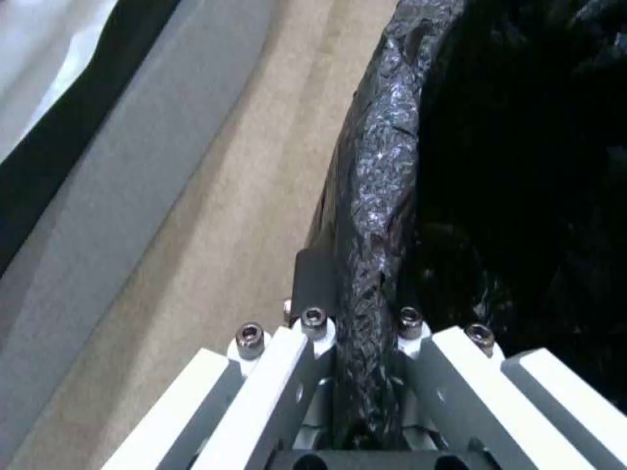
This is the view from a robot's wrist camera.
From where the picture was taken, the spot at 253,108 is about 0.659 m away.
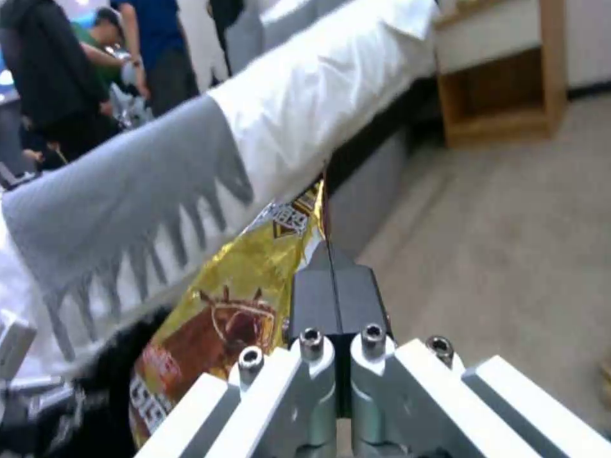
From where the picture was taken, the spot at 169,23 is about 2.214 m away.
